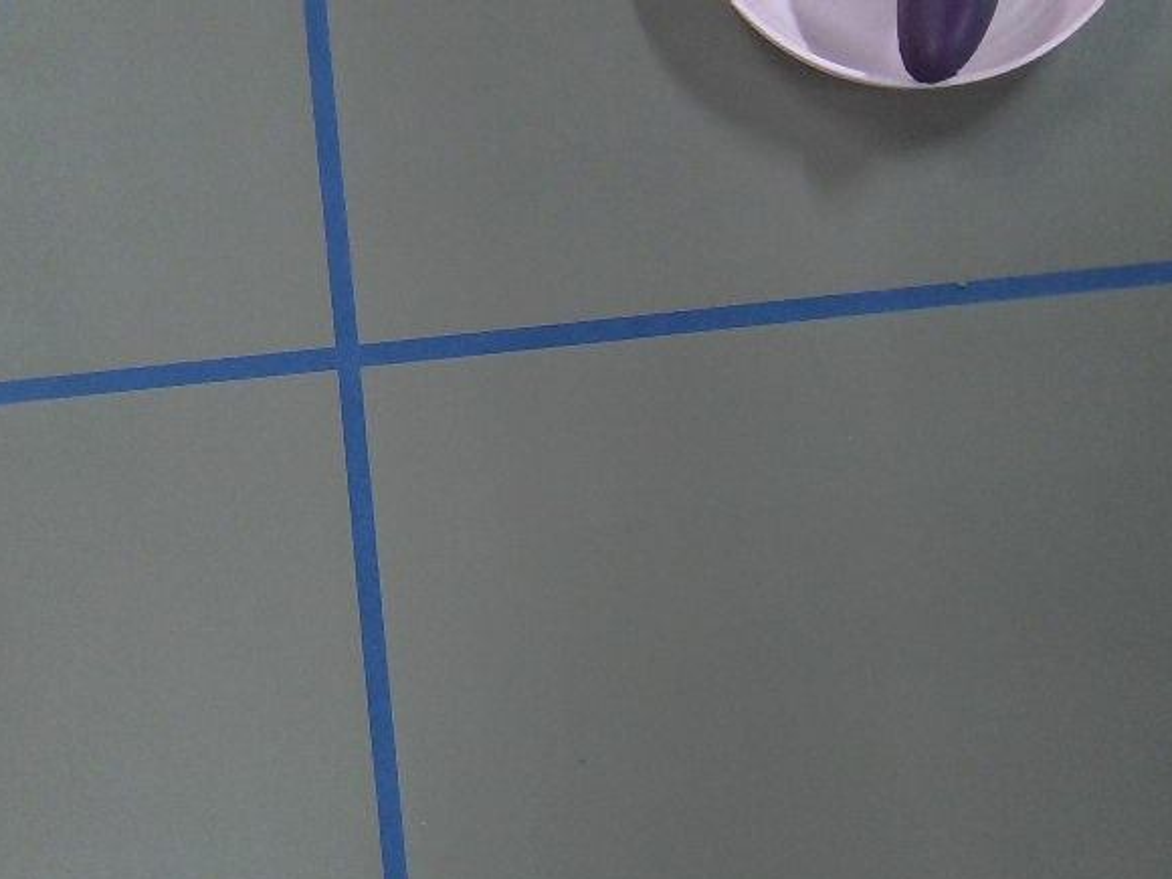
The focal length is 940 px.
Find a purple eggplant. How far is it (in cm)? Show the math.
Position in the image: (938, 31)
Opposite edges: (900, 41), (981, 41)
Apparent size = 981 − 900 = 81 px
True size ≈ 3.0 cm
Depth = focal length × true size ÷ apparent size = 940 × 3.0 ÷ 81 = 34.8 cm
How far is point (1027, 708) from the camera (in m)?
0.402
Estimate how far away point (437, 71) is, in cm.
41.6
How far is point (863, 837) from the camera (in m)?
0.401
